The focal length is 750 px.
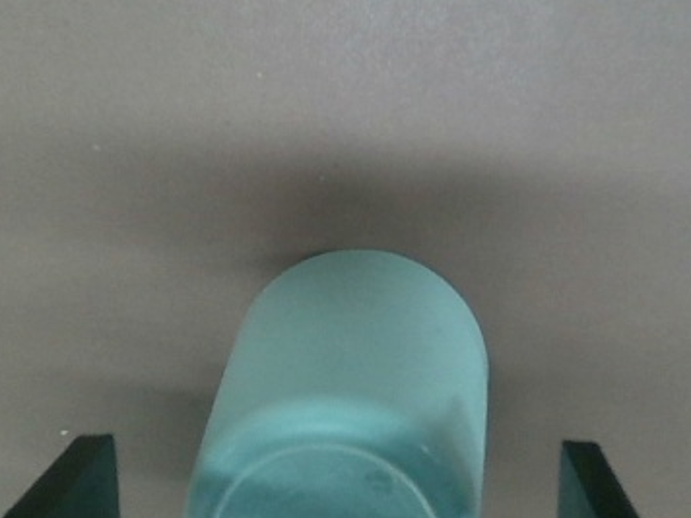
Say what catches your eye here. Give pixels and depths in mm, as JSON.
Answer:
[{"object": "pale mint-green tapered cup", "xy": [336, 464], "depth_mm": 139}]

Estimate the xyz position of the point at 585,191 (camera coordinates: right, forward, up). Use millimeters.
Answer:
(68, 208, 19)

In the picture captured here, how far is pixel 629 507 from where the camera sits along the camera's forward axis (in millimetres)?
124

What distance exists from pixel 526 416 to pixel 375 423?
101 mm

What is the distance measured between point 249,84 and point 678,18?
0.393 feet

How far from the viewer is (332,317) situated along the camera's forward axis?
0.178 meters

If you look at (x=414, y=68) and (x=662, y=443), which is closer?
(x=414, y=68)

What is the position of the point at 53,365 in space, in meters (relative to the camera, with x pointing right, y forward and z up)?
(-0.087, 0.233, -0.031)

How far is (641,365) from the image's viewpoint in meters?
0.219

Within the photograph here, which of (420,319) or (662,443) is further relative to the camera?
(662,443)

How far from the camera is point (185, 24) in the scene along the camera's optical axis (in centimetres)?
20.6

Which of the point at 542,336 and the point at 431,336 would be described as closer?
the point at 431,336

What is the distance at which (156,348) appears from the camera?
0.230m

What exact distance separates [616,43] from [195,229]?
13.0 centimetres

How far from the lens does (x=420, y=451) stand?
5.49 inches

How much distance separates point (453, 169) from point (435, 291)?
3.5cm

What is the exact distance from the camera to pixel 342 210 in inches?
8.47

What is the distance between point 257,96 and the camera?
20.9 centimetres
